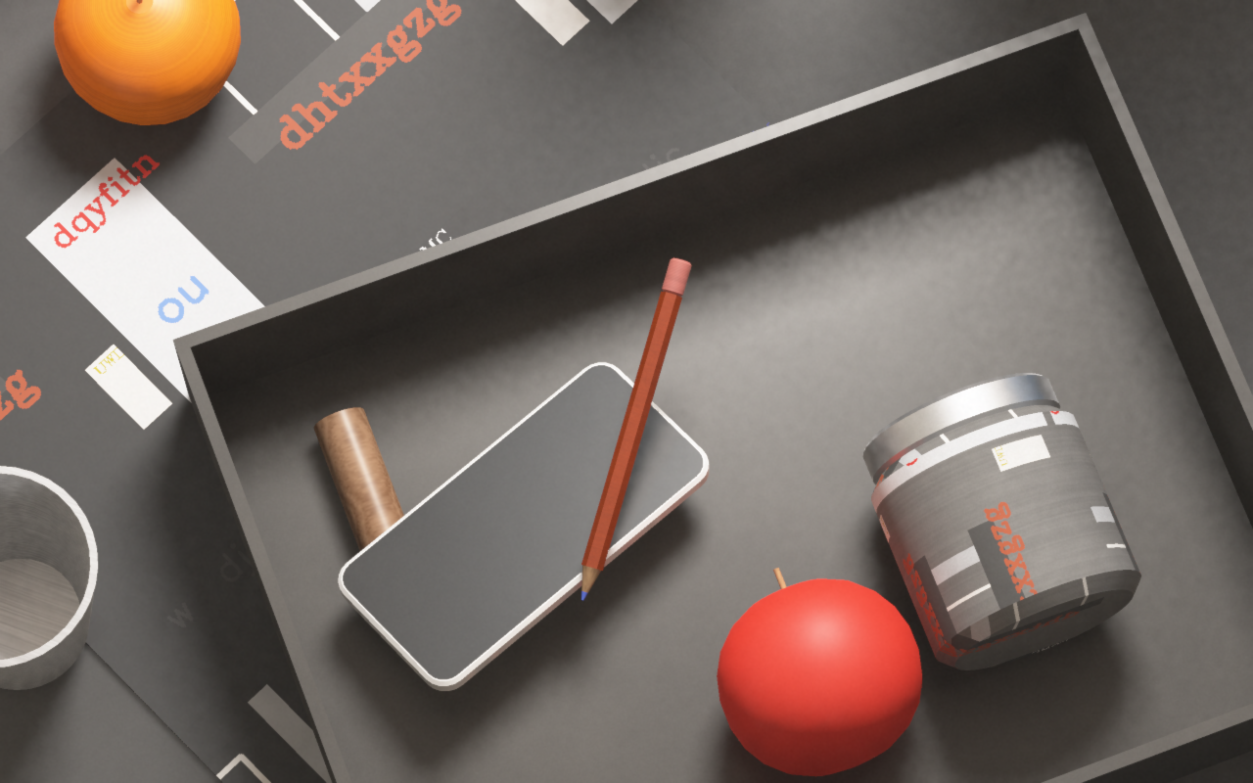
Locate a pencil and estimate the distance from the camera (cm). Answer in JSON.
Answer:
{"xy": [634, 422], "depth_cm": 198.9}

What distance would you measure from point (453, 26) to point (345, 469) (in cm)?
21.0

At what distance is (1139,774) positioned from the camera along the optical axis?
6.455 feet

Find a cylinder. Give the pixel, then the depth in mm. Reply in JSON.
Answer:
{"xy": [358, 474], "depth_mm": 2021}

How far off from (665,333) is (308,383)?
0.163m

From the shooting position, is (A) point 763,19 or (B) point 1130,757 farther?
(A) point 763,19

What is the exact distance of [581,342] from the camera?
2.061m

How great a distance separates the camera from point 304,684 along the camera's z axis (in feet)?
6.379

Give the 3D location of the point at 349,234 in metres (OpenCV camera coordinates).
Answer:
(-0.117, -0.067, 2.078)

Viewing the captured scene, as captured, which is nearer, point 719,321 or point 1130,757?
point 1130,757

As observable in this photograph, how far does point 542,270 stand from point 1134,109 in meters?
0.264

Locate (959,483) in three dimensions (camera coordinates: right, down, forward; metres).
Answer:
(0.133, 0.037, 1.954)

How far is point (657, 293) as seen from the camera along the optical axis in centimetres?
206.8

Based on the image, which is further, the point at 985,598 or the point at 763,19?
the point at 763,19

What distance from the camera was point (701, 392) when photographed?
205.5cm

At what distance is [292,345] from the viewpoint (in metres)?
2.031

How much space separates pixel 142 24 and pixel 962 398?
0.375 m

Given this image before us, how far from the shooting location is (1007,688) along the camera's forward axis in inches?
79.48

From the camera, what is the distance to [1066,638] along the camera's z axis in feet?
6.602
